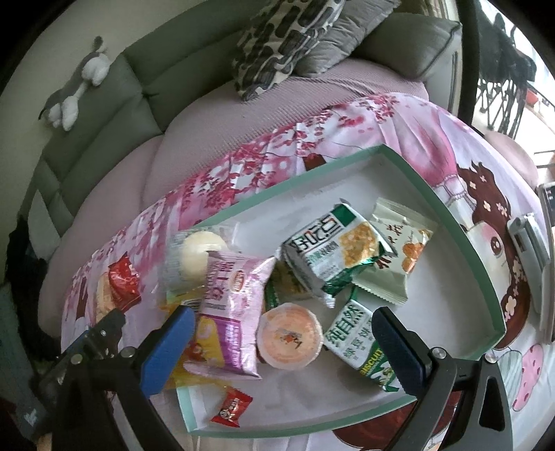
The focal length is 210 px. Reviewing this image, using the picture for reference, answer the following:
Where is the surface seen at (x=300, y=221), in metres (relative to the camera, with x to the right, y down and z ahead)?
(0.020, -0.025, 0.229)

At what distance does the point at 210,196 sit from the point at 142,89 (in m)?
0.864

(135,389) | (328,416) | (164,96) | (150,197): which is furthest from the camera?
(164,96)

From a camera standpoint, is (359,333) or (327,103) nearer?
(359,333)

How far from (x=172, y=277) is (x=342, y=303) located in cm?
16.7

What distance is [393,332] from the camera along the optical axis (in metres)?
0.080

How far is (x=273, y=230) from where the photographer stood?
23.6cm

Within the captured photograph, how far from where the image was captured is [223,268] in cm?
15.8

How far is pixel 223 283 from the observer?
0.148 metres

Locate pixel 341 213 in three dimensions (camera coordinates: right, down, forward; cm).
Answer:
(4.6, -2.4, 15.8)

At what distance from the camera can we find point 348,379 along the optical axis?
0.467ft

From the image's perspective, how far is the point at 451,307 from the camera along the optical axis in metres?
0.132

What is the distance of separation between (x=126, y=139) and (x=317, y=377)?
1.070 metres

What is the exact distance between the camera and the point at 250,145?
1.101 feet

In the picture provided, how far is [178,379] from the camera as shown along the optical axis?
157 millimetres

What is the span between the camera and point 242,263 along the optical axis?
0.160m

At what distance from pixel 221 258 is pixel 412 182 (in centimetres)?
20.1

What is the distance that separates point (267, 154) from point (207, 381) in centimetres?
30.2

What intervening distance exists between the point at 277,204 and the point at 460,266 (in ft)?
0.671

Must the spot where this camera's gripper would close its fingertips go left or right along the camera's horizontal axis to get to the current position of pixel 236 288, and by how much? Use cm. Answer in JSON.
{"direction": "left", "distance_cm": 3.3}

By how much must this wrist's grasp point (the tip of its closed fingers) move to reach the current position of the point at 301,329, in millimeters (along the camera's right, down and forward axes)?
(13, 22, 10)

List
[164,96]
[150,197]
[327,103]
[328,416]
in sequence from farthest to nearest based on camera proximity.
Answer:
1. [164,96]
2. [150,197]
3. [327,103]
4. [328,416]

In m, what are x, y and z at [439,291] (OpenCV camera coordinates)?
(0.136, 0.040, 0.143)

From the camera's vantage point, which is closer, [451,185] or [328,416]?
[328,416]

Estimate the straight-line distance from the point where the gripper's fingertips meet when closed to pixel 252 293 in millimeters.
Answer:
29

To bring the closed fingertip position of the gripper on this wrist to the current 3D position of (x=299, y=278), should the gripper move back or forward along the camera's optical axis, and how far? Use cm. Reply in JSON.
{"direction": "forward", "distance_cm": 2.6}

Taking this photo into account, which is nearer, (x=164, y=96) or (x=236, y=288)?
(x=236, y=288)
